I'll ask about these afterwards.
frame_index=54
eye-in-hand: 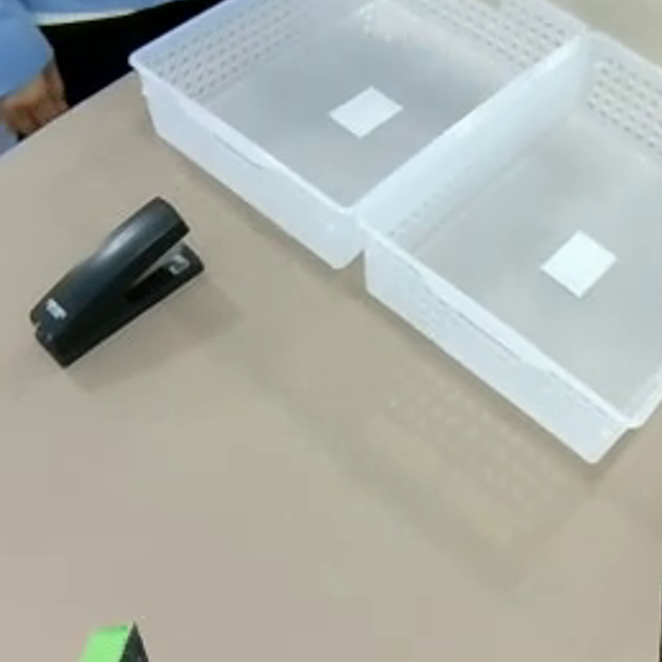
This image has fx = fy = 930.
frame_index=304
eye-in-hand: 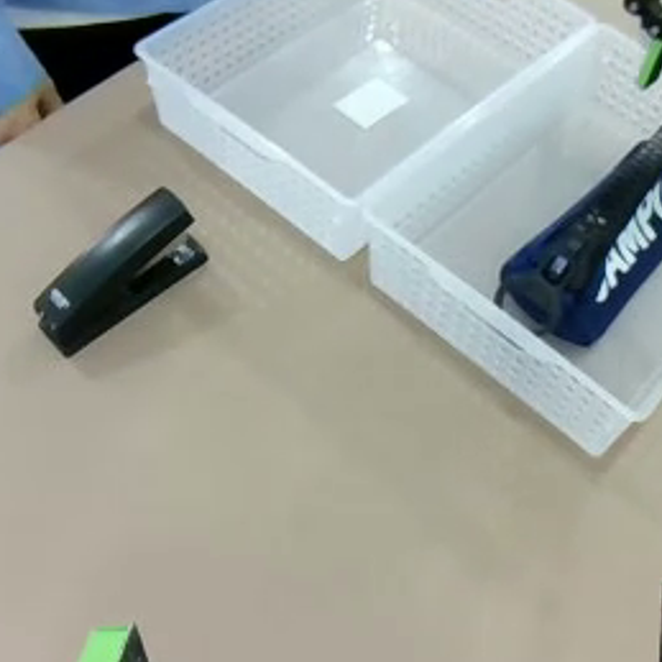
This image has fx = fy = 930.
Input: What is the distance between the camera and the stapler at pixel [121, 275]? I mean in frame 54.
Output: 56.2 cm
